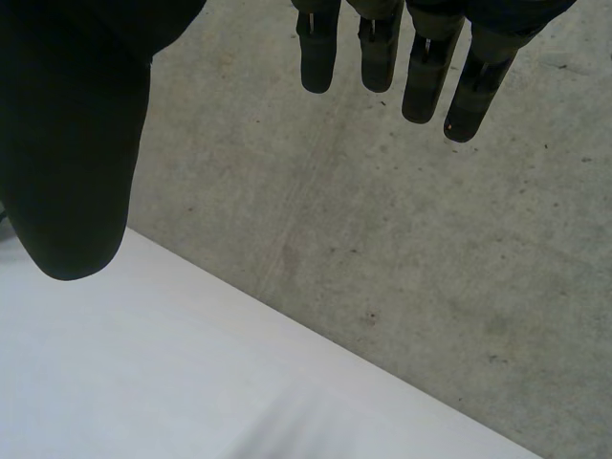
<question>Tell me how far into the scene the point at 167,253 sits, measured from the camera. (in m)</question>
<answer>0.777 meters, roughly.</answer>
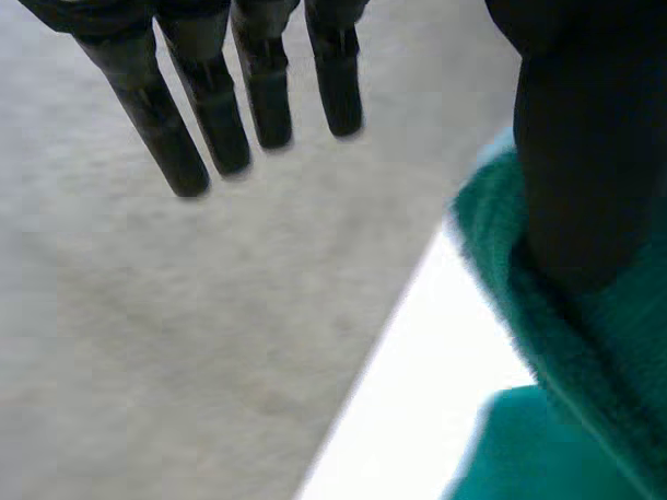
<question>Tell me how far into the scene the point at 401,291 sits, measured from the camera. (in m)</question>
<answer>0.850 meters, roughly.</answer>
